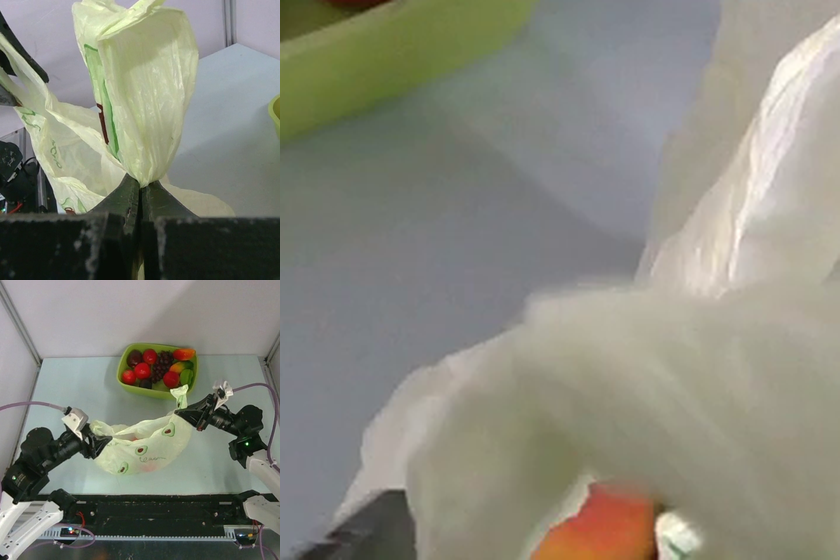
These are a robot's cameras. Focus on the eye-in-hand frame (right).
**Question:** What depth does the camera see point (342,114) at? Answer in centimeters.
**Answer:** I'd estimate 56.8 cm.

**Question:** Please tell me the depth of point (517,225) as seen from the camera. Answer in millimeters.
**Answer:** Around 539 mm.

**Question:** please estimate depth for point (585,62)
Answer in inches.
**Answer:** Its depth is about 24.1 in.

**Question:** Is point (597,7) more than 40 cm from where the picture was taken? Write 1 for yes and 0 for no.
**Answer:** 1

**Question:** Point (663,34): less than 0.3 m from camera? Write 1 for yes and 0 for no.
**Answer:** 0

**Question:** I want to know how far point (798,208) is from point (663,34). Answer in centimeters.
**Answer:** Roughly 40.4 cm in a straight line.

